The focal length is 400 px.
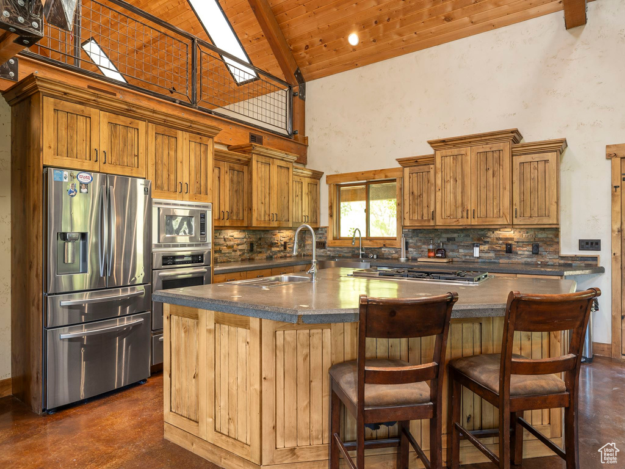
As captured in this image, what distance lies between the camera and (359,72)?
245 inches

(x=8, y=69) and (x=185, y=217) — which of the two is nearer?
(x=8, y=69)

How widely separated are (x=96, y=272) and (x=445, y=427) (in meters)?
2.82

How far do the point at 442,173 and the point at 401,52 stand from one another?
2061 mm

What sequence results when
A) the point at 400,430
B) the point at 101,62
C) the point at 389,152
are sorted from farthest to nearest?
1. the point at 101,62
2. the point at 389,152
3. the point at 400,430

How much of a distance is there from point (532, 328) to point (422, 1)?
4851mm

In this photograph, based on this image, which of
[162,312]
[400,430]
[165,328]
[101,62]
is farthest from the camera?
[101,62]

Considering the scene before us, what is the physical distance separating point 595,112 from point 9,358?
6330 mm

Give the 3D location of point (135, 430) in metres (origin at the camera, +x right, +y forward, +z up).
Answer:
(-1.20, 2.70, -1.34)

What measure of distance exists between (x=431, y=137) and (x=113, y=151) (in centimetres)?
405

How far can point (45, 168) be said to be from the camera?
2.99 m

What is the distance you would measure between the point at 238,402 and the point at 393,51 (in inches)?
212

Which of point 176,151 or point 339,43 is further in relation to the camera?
point 339,43

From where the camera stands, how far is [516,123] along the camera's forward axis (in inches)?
194

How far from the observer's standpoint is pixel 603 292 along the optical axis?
442 centimetres

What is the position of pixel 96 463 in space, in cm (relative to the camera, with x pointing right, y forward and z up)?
(-126, 231, -133)

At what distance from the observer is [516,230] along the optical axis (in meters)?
4.93

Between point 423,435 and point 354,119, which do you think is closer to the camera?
point 423,435

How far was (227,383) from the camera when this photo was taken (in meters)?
2.19

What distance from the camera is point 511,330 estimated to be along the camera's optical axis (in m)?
1.73

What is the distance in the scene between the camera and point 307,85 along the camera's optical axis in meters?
6.80

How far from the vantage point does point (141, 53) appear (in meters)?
6.79

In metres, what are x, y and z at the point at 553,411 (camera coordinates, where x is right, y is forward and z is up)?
(1.41, 2.33, -1.04)
